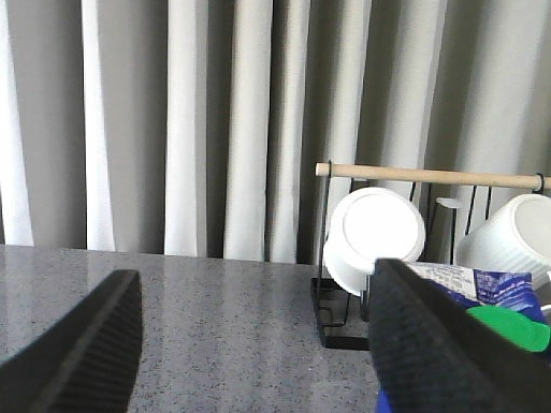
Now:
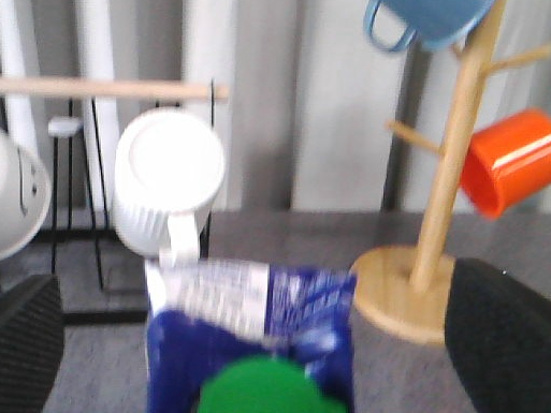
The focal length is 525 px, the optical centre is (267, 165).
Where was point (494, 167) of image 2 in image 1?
out of view
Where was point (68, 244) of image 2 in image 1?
hidden
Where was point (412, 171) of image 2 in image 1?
out of view
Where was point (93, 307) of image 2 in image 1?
hidden
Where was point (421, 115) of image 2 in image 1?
out of view
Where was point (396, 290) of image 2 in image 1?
out of view
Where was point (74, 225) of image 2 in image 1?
hidden
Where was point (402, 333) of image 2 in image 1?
out of view
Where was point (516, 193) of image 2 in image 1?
out of view
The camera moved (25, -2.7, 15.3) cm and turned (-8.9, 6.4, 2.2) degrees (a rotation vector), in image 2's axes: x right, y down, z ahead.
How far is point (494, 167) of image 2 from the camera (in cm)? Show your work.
Match in image 1: out of view, so can't triangulate
Estimated depth ≈ 42.4 cm
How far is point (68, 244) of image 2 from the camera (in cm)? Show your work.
Match in image 1: hidden, so can't triangulate
Estimated depth ≈ 51.9 cm
